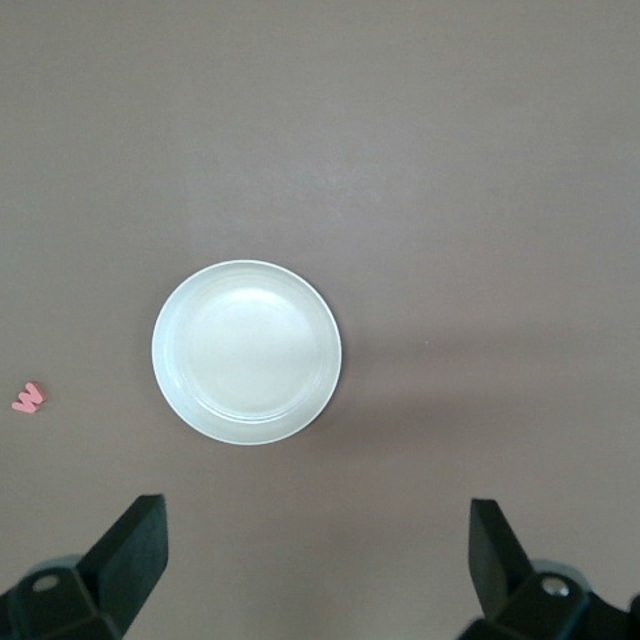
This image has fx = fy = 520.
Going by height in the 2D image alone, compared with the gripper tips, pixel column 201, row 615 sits lower.
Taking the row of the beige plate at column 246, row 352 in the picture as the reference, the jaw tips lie below it.
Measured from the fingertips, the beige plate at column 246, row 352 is 41.3 centimeters away.
